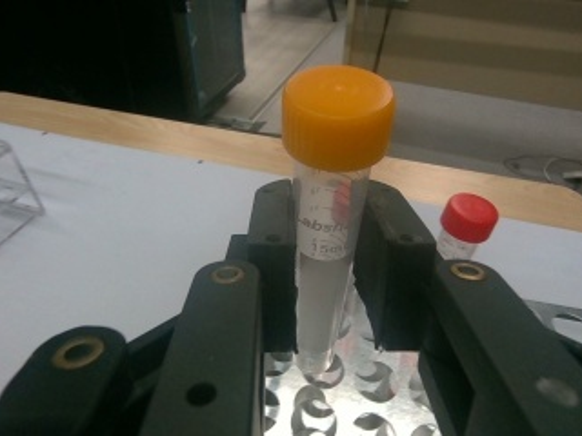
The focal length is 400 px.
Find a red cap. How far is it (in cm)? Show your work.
Pixel: (468, 217)
Endpoints: (446, 206), (492, 228)
Apparent span = √((492 − 446)² + (228 − 206)²) = 51 px
Physical span ≈ 2.0 cm
Depth = focal length × physical span / apparent span = 400 × 2.0 / 51 = 15.7 cm
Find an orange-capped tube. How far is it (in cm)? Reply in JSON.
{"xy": [337, 95], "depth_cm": 6.1}
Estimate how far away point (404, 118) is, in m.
1.937
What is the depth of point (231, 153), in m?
0.471
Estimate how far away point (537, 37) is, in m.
1.197
